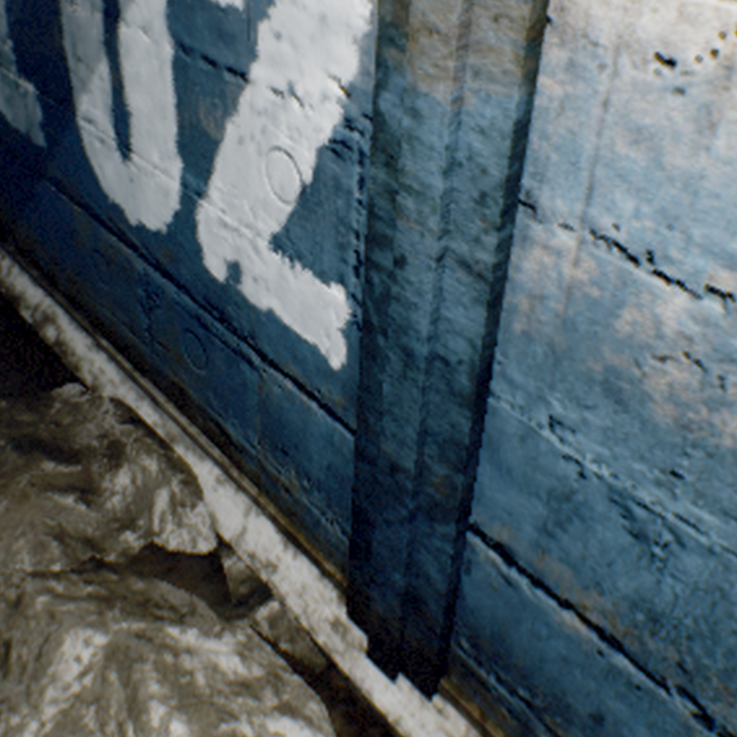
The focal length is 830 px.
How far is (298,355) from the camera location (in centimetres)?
177

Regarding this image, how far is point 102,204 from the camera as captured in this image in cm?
224

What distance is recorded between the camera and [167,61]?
1.68 m

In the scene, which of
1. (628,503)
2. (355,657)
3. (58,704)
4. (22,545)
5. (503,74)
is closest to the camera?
(503,74)

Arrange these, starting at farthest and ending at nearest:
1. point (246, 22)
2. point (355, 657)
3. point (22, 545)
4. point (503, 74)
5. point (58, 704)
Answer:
1. point (22, 545)
2. point (355, 657)
3. point (58, 704)
4. point (246, 22)
5. point (503, 74)

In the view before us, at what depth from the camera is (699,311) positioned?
103 cm

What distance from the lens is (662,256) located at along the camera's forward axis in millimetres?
1030

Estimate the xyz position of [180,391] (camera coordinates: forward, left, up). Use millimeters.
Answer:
(2334, 528, -52)

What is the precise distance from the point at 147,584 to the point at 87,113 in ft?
3.97

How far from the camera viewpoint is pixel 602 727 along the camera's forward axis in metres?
1.53

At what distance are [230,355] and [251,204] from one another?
18.4 inches

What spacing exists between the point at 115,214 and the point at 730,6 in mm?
1731

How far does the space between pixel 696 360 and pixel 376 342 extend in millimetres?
570

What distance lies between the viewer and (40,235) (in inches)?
108

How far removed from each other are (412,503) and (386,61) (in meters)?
0.80

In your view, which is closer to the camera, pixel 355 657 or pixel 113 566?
pixel 355 657

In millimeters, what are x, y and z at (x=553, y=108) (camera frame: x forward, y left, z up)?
(1043, -235, 337)

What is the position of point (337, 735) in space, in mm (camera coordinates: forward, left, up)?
(1920, 76, -756)

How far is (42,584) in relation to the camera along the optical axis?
205 centimetres

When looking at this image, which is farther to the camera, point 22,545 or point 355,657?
point 22,545

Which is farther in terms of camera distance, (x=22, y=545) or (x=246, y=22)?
(x=22, y=545)

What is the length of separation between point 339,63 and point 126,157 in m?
0.92

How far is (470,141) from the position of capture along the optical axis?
112 cm
